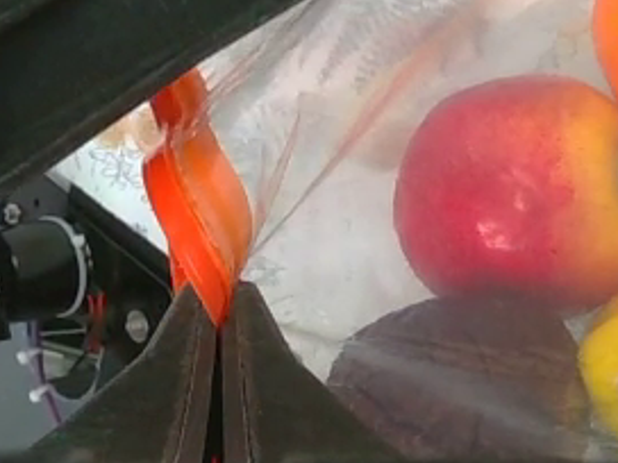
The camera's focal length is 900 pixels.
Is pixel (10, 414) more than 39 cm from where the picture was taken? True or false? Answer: True
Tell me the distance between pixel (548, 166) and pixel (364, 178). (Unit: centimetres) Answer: 5.6 cm
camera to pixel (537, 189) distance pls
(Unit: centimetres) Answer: 24.8 cm
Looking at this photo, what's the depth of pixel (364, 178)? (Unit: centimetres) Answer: 27.8 cm
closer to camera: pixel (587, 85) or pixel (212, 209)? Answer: Pixel (212, 209)
